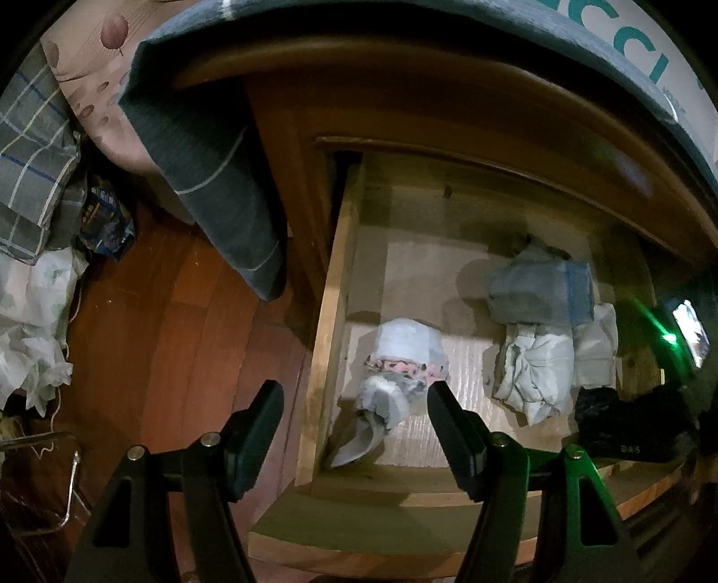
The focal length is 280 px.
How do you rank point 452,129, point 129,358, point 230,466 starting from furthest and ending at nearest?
1. point 129,358
2. point 452,129
3. point 230,466

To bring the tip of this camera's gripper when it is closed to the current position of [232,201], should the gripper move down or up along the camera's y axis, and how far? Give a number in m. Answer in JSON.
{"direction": "up", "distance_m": 0.101}

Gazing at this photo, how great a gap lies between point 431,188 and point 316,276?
0.156 m

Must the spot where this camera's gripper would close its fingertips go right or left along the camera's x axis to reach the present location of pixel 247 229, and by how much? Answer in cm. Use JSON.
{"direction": "left", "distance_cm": 7.7}

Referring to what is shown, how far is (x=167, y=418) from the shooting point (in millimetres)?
440

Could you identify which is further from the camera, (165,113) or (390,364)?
(390,364)

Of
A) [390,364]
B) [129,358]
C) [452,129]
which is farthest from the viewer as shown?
[129,358]

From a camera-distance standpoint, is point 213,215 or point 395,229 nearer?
point 213,215

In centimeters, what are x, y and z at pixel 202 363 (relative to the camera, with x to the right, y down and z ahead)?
(-29.9, 10.7, 47.8)

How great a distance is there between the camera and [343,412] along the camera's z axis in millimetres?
209

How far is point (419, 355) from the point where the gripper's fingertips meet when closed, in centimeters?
6.8

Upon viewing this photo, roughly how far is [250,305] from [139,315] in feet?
1.013

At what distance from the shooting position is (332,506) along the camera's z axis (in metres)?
0.122

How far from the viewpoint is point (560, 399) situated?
6.91 inches

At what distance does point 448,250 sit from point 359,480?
0.704ft

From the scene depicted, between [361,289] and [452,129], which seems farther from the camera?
[361,289]

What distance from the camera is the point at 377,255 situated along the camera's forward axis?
0.252 m

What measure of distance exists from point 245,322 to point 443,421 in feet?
1.569

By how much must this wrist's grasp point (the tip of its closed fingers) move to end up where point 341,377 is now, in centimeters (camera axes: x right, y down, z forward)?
(-1.0, 2.1, 8.8)

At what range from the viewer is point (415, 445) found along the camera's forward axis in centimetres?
20.1

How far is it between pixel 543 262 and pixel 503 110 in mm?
148

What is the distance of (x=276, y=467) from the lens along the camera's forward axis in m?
0.418

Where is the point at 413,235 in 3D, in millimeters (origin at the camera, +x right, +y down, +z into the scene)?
(58, -71, 259)

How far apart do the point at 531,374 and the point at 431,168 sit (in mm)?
210

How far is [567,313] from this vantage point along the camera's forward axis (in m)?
0.159

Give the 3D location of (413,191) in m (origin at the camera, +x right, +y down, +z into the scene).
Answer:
(0.065, -0.127, 0.274)

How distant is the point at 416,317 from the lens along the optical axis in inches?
9.23
